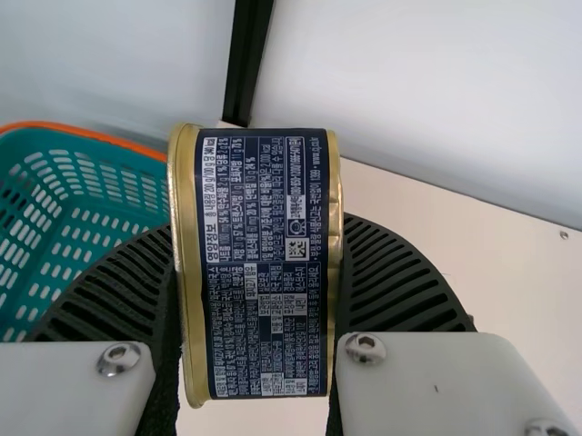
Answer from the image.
1. Check if the can at 264,301 is closer to camera than pixel 498,382. Yes or no?
No
2. Estimate the camera's range to pixel 71,149.
I'd say 54.4 cm.
3. Need depth of pixel 518,115 from the camera.
Around 51.1 cm.
4. pixel 319,77 further from lens than pixel 356,249
Yes or no?
Yes
